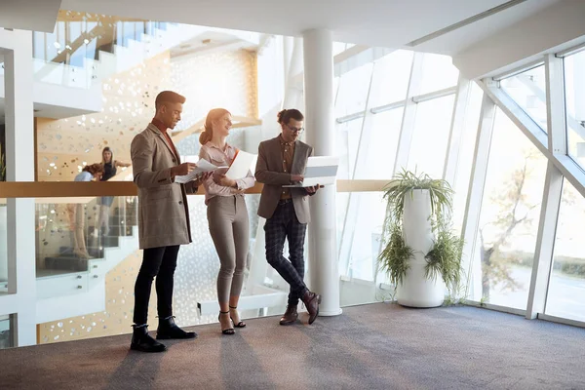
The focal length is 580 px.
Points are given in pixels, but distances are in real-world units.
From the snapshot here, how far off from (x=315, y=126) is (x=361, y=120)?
3369 mm

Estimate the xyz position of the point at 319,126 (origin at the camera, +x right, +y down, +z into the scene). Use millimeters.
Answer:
(227, -583, 4938)

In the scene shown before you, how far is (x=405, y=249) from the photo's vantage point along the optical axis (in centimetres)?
527

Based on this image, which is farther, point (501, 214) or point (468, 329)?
point (501, 214)

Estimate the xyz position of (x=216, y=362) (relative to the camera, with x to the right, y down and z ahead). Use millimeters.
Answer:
(-449, 993, 3461)

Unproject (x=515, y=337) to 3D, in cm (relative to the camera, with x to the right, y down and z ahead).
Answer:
(154, 99, 403)

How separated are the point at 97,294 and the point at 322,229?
105 inches

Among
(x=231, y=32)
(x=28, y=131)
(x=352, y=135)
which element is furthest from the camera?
(x=231, y=32)

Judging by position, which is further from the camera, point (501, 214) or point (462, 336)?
point (501, 214)

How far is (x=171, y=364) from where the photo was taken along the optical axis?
3.44 meters

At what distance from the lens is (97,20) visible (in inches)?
373

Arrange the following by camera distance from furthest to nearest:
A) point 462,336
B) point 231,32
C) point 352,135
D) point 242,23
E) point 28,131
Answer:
point 231,32 > point 352,135 > point 28,131 > point 242,23 > point 462,336

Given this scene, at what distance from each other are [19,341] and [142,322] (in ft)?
5.54

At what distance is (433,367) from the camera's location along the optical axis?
10.8 feet

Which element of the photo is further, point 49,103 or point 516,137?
point 49,103

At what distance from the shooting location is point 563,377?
306 centimetres

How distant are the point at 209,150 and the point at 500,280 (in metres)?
3.08

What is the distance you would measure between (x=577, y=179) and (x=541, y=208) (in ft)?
1.36

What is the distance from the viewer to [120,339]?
420 cm

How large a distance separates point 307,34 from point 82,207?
106 inches

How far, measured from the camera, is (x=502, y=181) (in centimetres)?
554

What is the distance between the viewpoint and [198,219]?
620 cm

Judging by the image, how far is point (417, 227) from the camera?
207 inches
